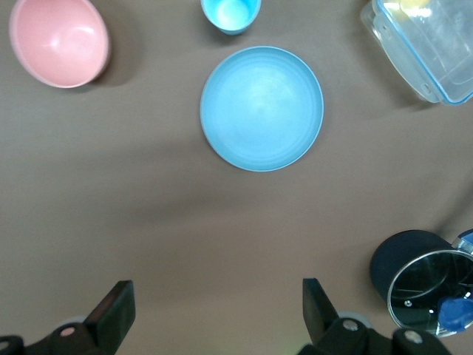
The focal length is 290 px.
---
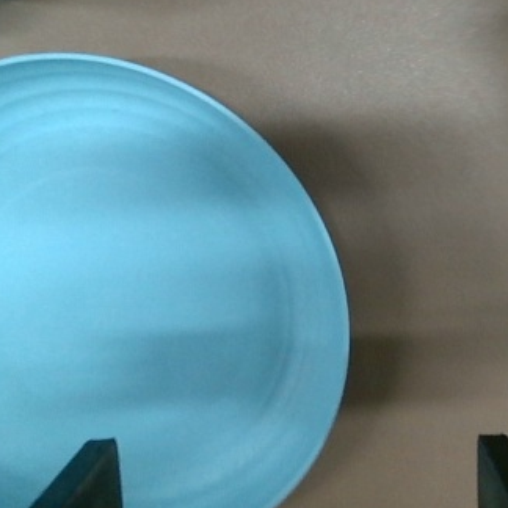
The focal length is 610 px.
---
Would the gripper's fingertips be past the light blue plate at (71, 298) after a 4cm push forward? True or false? false
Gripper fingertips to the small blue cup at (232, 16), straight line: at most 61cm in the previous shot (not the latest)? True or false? true
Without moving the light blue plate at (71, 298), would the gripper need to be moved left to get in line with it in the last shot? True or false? true
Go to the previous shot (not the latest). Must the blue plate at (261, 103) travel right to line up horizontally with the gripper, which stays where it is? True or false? false
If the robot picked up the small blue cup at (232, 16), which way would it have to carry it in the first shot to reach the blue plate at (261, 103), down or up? down
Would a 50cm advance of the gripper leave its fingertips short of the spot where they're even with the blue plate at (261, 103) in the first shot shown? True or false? false
